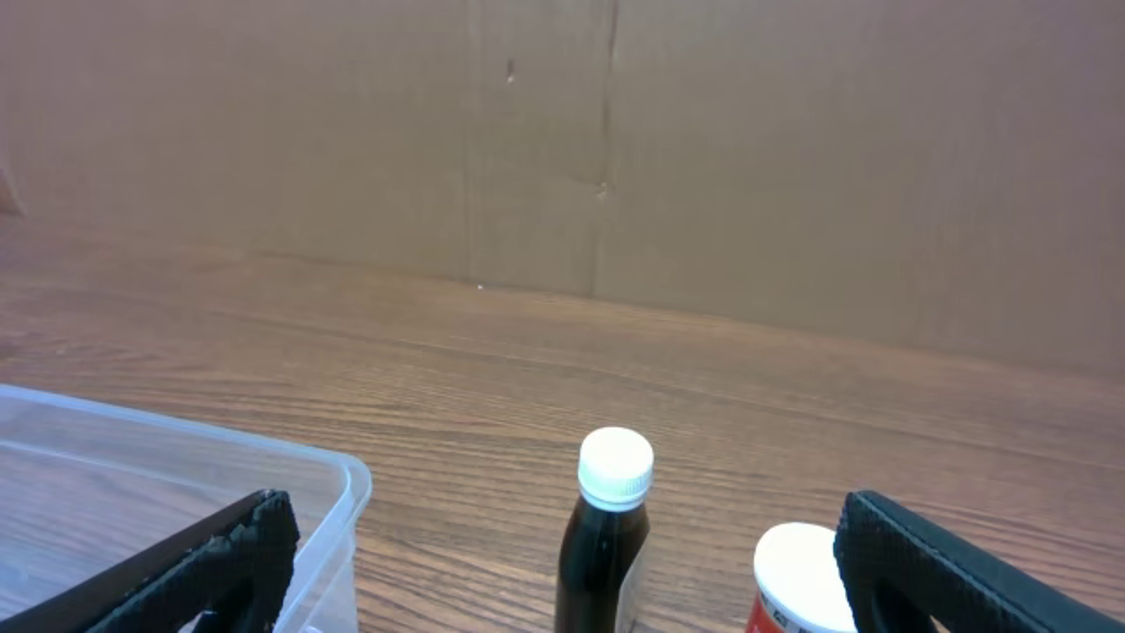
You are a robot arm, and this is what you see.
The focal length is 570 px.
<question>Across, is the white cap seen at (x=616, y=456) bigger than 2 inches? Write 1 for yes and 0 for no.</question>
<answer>0</answer>
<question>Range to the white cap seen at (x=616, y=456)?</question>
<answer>The depth at the white cap seen at (x=616, y=456) is 6.9 inches.</answer>
